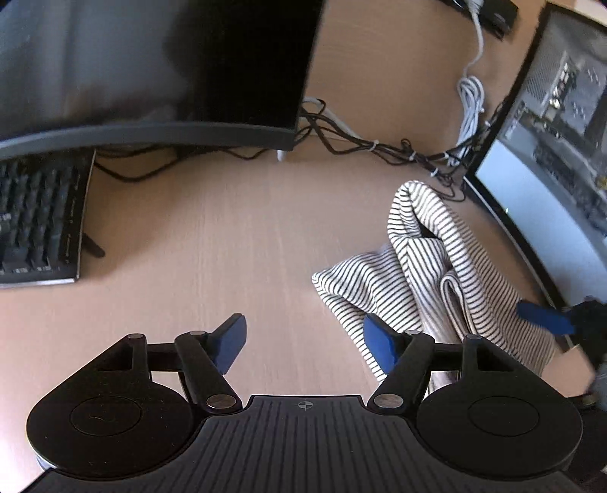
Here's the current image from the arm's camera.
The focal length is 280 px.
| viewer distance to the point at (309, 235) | 27.0 centimeters. |
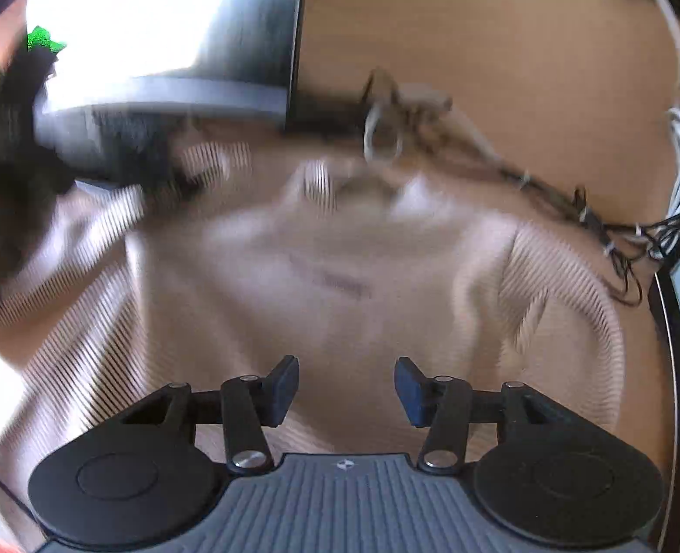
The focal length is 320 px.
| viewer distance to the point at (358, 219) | 23.9 centimeters. |
